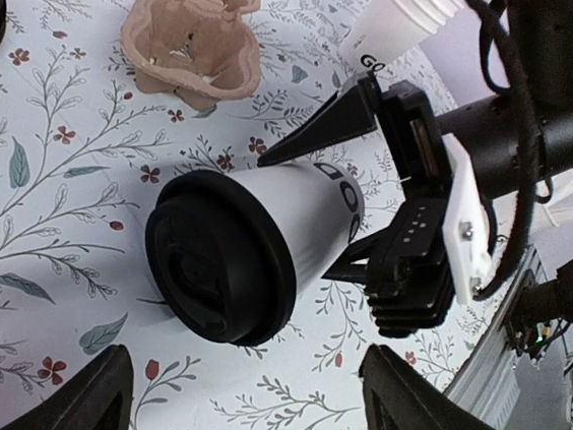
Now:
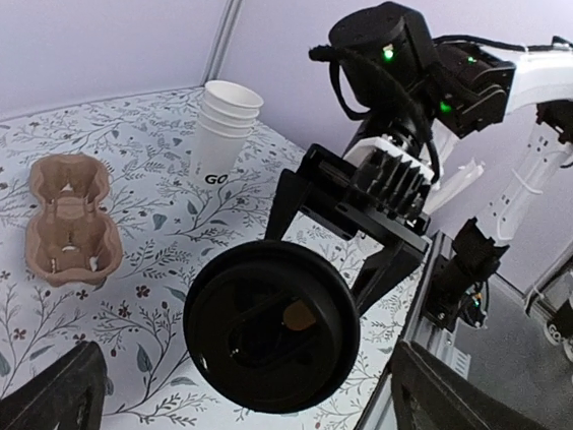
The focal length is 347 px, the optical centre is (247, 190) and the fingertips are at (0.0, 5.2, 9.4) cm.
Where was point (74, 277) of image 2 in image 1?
[184, 80]
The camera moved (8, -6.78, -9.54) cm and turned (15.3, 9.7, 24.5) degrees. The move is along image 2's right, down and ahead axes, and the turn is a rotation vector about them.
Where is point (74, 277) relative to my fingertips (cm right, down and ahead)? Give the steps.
Same point in image 1: (184, 80)
Lens distortion: too large to triangulate
Estimated depth ≈ 29.8 cm
Right of the camera ≈ -16.5 cm
Down from the camera ≈ 8.3 cm
From the fingertips = (right, down, depth) - fingertips = (-16.5, 8.3, 29.8) - (0.0, 5.2, 9.4) = (-16.5, 3.1, 20.4) cm
Between the fingers? no
